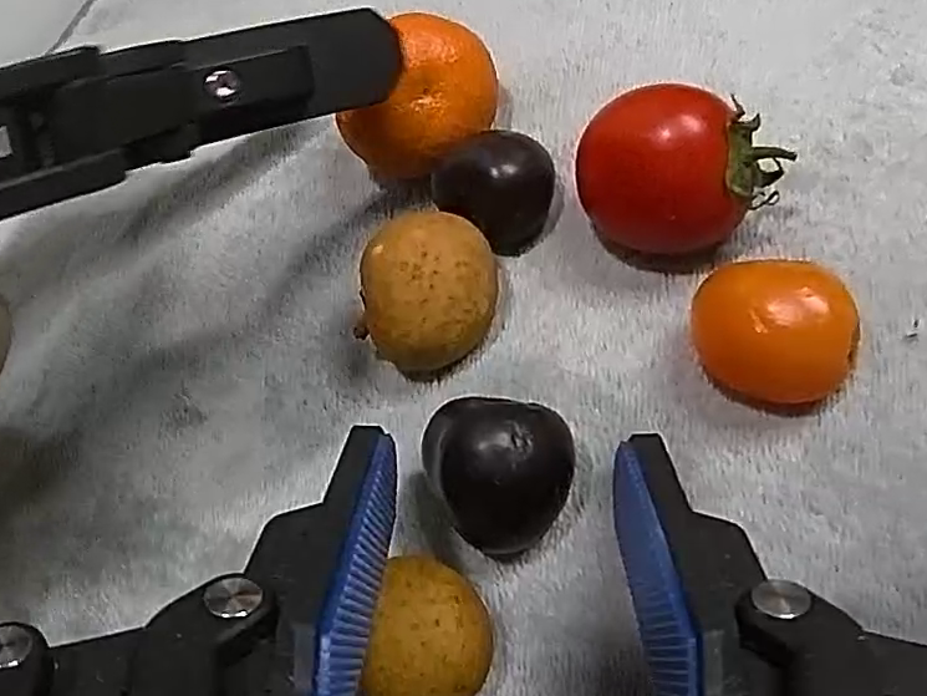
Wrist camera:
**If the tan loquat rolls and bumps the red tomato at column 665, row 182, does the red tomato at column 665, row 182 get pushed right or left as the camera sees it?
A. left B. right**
B

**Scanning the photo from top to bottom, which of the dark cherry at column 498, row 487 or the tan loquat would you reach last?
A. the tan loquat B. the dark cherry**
A

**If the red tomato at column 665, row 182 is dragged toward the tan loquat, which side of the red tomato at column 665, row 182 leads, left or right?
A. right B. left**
B

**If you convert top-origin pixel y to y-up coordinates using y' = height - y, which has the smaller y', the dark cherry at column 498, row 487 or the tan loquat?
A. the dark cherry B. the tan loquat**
B

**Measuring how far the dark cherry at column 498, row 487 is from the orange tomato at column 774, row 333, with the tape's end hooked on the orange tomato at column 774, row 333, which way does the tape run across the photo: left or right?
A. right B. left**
B

